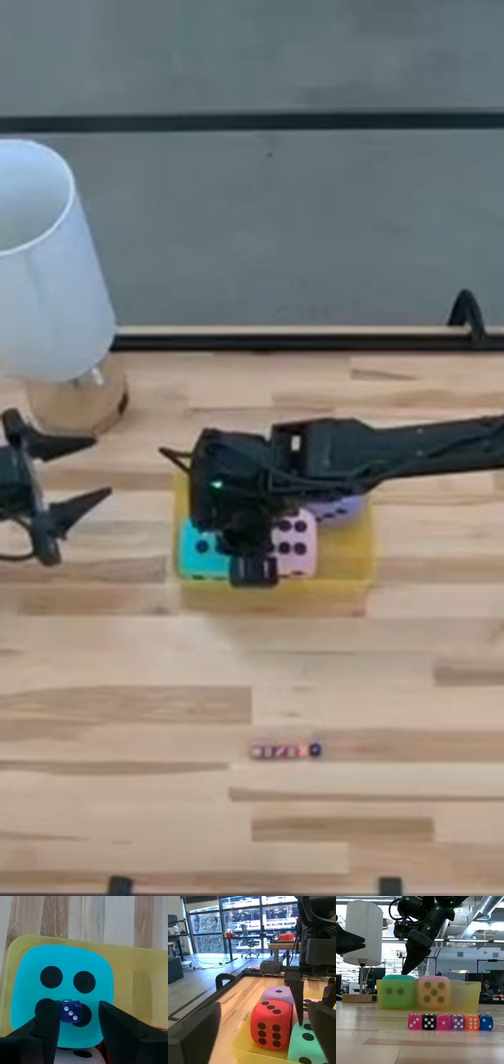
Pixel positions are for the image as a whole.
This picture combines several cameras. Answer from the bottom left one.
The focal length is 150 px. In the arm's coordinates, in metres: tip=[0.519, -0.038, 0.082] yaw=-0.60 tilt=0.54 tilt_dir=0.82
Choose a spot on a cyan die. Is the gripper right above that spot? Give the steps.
Cyan die: pixel (61, 991)
Going straight down, the gripper lands at: (80, 1006)
Offset right in the picture ≈ -0.015 m
Offset up in the picture ≈ 0.011 m
Picture right, in the arm's axes = (cos(yaw), sin(yaw)) = (cos(-0.60), sin(-0.60)) = (0.825, -0.565)
Picture up, in the arm's axes = (-sin(yaw), cos(yaw)) = (0.565, 0.825)
Move = offset right × picture right + offset up × picture up = -0.015 × (0.825, -0.565) + 0.011 × (0.565, 0.825) = (-0.006, 0.018) m
Goal = tip + move = (0.519, -0.038) + (-0.006, 0.018) = (0.513, -0.020) m
Length of the move = √((-0.006)² + 0.018²) = 0.019 m
Lined up (within 0.02 m)? 0.019 < 0.02, so yes
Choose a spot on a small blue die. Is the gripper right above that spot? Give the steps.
Small blue die: pixel (70, 1012)
Going straight down, the gripper lands at: (80, 1006)
Offset right in the picture ≈ -0.009 m
Offset up in the picture ≈ -0.004 m
Picture right, in the arm's axes = (cos(yaw), sin(yaw)) = (cos(-0.60), sin(-0.60)) = (0.825, -0.565)
Picture up, in the arm's axes = (-sin(yaw), cos(yaw)) = (0.565, 0.825)
Move = offset right × picture right + offset up × picture up = -0.009 × (0.825, -0.565) + (-0.004) × (0.565, 0.825) = (-0.010, 0.002) m
Goal = tip + move = (0.519, -0.038) + (-0.010, 0.002) = (0.509, -0.036) m
Length of the move = √((-0.010)² + 0.002²) = 0.010 m
Lined up (within 0.02 m)? 0.010 < 0.02, so yes
